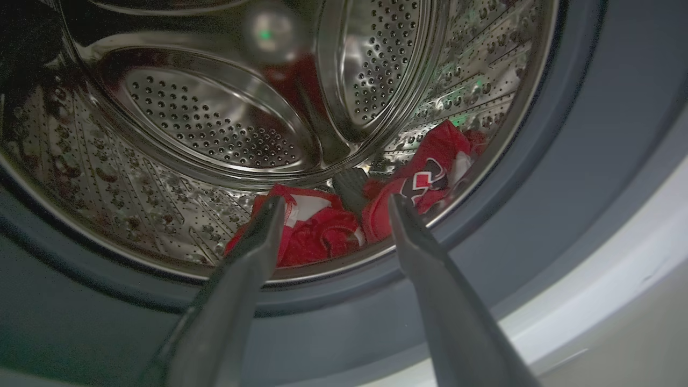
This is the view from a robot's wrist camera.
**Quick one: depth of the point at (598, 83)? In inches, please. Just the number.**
5.7

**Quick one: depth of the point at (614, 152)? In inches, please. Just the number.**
5.5

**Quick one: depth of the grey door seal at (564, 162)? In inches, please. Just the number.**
6.6

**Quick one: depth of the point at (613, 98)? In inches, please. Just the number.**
5.4

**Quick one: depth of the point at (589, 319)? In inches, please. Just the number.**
8.1

